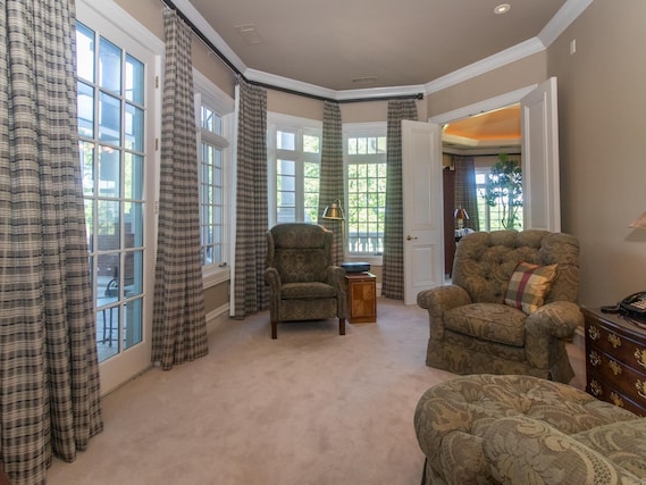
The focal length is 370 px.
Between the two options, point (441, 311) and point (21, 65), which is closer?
point (21, 65)

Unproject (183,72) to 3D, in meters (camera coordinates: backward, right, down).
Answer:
(-2.75, -1.05, -1.28)

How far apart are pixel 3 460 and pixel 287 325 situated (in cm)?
251

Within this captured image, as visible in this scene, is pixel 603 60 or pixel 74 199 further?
pixel 603 60

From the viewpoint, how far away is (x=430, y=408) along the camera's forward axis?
3.82 feet

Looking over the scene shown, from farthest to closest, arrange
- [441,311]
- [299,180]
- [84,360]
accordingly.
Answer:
[299,180]
[441,311]
[84,360]

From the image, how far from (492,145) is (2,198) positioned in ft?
25.6

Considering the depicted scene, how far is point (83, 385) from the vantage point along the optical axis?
165cm

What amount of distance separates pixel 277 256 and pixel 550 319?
249cm

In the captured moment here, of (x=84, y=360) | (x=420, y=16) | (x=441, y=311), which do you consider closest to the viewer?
(x=84, y=360)

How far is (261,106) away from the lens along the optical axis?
4.24 m

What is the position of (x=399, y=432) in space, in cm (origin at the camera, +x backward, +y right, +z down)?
(-181, 37, 93)

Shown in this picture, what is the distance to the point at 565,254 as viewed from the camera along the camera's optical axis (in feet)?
7.95

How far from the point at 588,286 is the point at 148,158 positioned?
353 centimetres

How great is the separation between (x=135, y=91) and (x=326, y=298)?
2.23m

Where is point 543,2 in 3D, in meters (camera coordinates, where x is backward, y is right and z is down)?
(-3.03, 1.78, -1.94)

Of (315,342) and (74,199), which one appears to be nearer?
(74,199)

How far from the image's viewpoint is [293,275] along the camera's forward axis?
383 cm

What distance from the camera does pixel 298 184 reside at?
4.86 m

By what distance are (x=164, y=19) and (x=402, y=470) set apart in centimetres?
319

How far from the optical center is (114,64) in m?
2.26

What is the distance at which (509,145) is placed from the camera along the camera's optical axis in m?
7.46

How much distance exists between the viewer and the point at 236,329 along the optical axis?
3.56 metres
